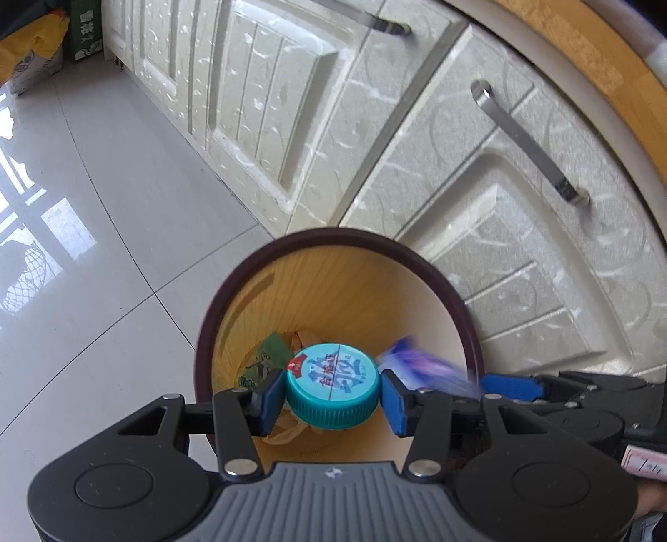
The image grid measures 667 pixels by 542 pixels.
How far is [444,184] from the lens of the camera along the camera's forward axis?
22.3 centimetres

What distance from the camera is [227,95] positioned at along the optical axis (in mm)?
333

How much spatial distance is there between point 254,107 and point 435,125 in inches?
9.33

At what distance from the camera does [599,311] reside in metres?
0.18

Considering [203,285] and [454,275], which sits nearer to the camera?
[454,275]

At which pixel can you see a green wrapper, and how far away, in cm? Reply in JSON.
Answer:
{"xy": [262, 360], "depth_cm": 40.2}

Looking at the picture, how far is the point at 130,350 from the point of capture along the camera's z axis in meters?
0.40

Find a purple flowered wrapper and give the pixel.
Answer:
(421,367)

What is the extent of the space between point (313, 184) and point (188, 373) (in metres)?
0.32

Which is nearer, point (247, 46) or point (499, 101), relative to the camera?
point (499, 101)

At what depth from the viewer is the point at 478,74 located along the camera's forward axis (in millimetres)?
144

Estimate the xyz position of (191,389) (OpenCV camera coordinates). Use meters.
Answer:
(-0.208, 0.124, 0.412)

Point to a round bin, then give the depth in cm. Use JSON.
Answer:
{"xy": [421, 267], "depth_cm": 27.8}

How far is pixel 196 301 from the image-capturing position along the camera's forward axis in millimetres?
458

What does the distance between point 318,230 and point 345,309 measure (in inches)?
5.91

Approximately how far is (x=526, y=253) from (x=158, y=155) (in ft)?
2.16

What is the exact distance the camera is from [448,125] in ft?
0.61

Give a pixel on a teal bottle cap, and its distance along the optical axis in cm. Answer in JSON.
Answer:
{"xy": [333, 385], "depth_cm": 13.5}

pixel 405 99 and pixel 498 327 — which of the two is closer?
pixel 405 99

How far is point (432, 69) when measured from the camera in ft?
0.53

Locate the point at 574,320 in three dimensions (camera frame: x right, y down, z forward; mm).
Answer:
(197, 13, 198)
